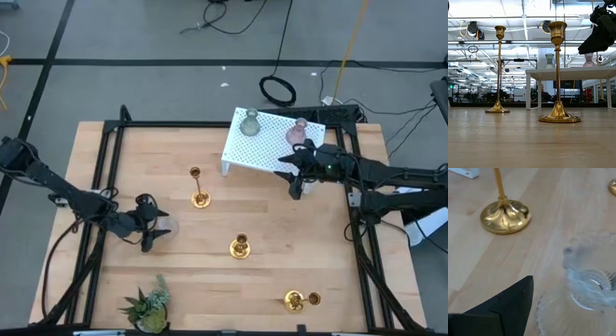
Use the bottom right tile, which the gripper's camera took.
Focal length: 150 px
(1) Determine whether point (544, 231) or point (534, 267) is closer to the camera.
Solution: Point (534, 267)
(2) how far is it point (474, 226) to point (544, 231)
Solution: 9.1 cm
(3) From this vantage point, how far off is point (474, 226)?
Solution: 21.0 cm
